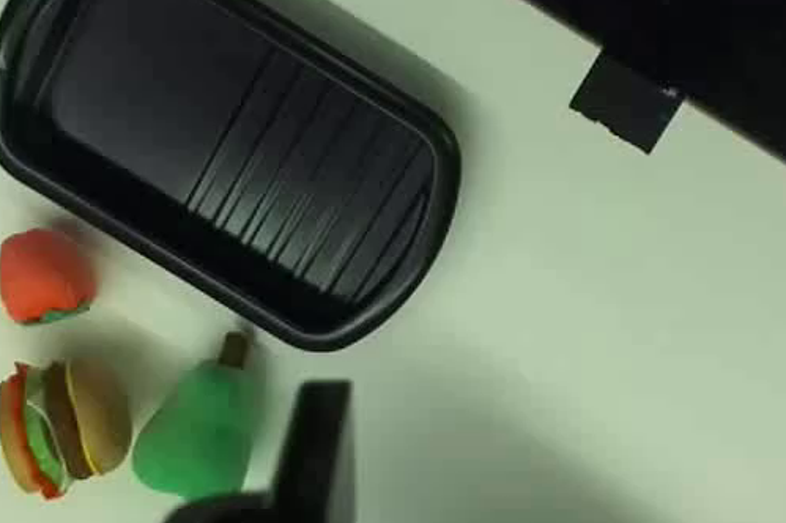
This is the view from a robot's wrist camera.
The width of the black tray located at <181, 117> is 6 inches.
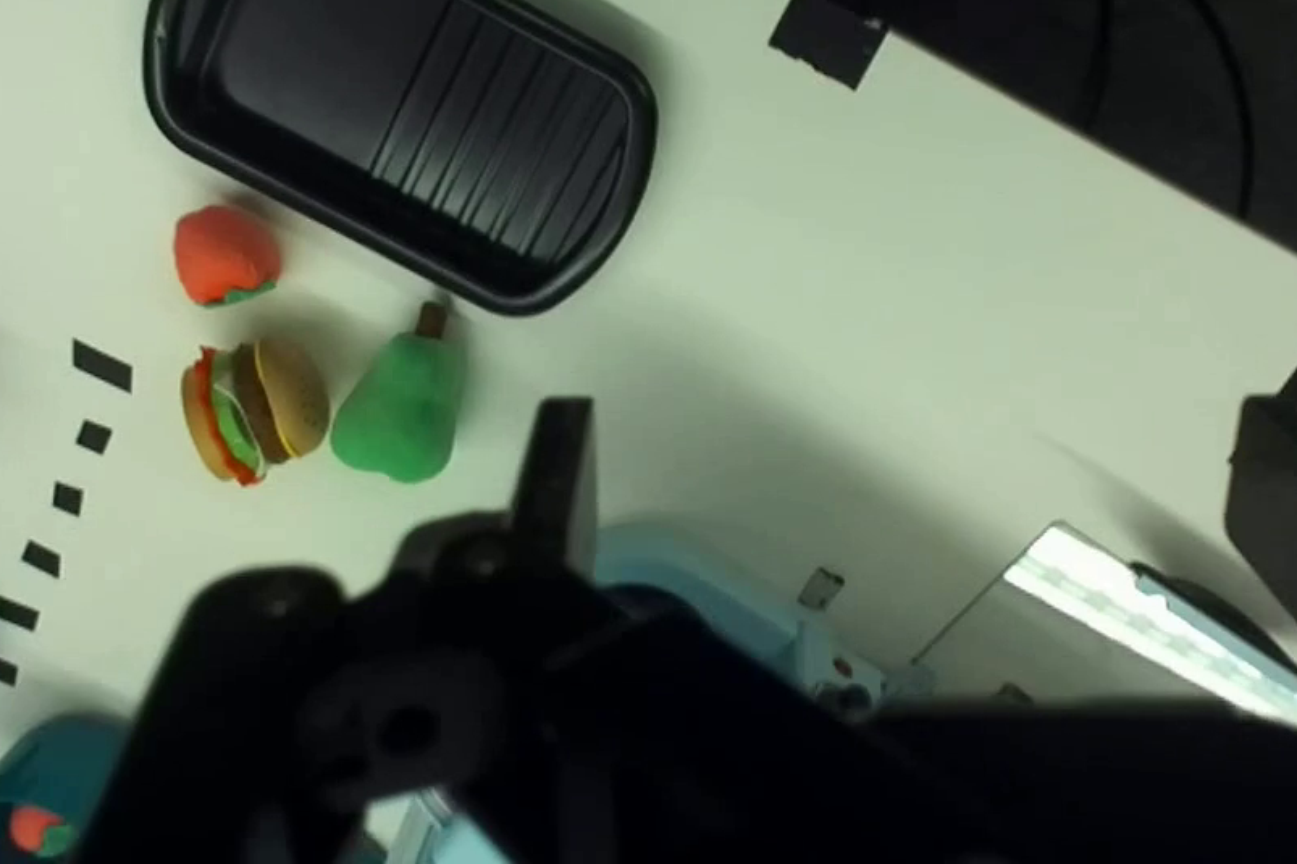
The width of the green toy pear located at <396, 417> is 2 inches.
